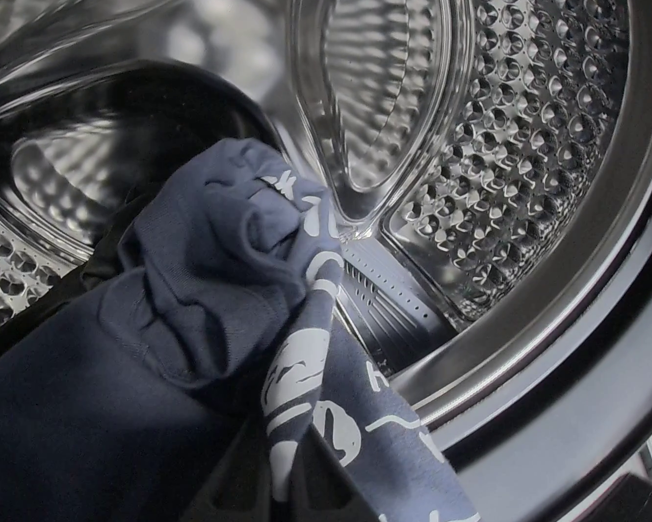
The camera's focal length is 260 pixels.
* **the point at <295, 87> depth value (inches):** 6.9
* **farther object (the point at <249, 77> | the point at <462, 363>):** point at <249, 77>
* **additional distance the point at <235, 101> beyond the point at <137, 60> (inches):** 2.0
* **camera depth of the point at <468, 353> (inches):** 5.0
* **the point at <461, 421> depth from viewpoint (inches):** 3.8
